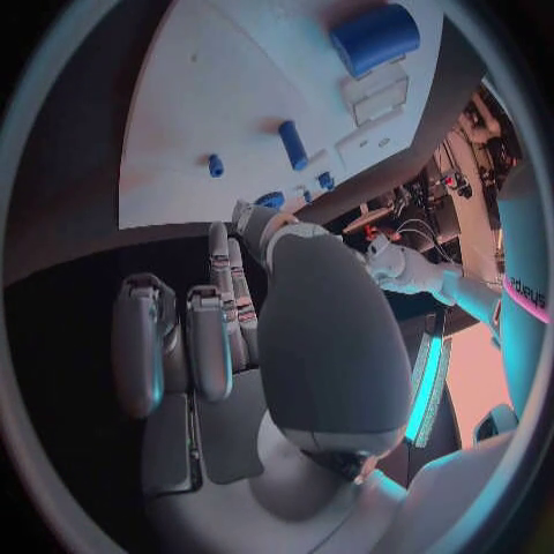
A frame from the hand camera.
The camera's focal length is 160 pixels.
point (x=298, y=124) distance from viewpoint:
13.2cm.
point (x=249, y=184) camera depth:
20.8cm.
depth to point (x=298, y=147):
11.7cm.
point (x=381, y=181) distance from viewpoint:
39.0cm.
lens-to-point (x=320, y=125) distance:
14.1cm.
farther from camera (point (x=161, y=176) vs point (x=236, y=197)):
Point (x=236, y=197).
